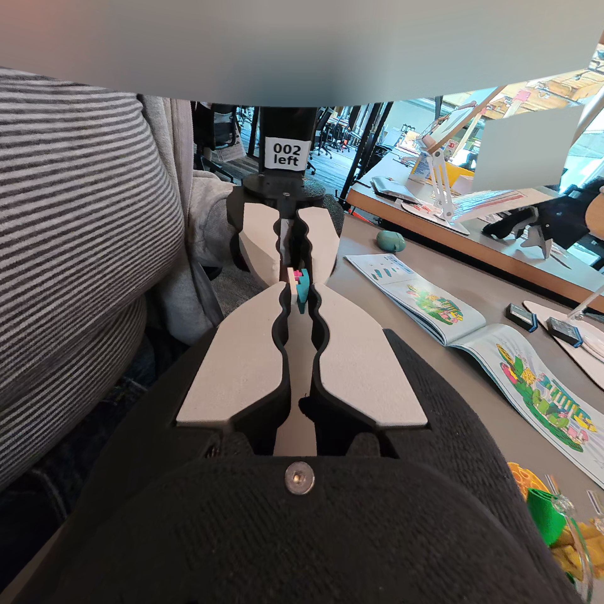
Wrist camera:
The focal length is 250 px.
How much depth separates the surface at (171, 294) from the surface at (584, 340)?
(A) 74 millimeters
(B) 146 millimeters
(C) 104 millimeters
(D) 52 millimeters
(C) 104 millimeters
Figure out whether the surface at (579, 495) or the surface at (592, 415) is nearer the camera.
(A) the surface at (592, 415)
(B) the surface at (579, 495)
(B) the surface at (579, 495)
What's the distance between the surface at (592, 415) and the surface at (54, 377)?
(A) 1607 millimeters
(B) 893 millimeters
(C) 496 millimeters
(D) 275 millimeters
(C) 496 millimeters
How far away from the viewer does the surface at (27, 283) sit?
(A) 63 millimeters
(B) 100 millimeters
(B) 100 millimeters
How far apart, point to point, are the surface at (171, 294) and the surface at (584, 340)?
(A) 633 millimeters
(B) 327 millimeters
(A) 633 millimeters
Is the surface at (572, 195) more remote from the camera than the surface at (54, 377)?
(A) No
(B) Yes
(B) Yes
